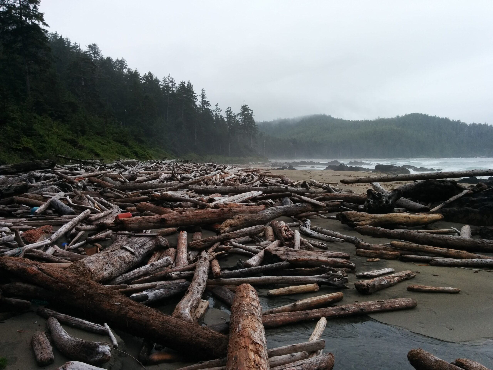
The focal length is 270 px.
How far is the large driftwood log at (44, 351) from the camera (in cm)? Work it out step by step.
Edge pixels: (37, 331), (47, 365)
True span ≈ 30.5 cm
Span in the image = √((47 - 37)² + (365 - 331)²) = 35 px
Distance = focal length · true span / span in the image = 270 · 30.5 / 35 = 235.3 cm
